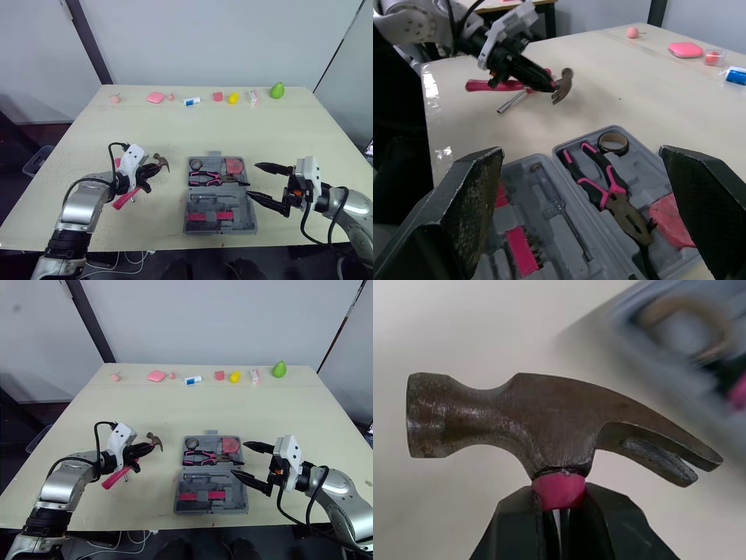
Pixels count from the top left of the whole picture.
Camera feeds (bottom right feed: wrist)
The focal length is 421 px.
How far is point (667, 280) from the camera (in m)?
0.197
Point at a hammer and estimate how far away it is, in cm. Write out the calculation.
Location: (539, 426)
Opposite edges: (408, 427), (721, 463)
Span in pixels = √((721 - 408)² + (463 - 427)²) = 315 px
Physical span ≈ 7.6 cm
Distance from the camera = focal length × physical span / span in pixels = 421 × 7.6 / 315 = 10.2 cm
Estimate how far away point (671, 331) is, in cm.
18.4
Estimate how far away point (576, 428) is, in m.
0.097
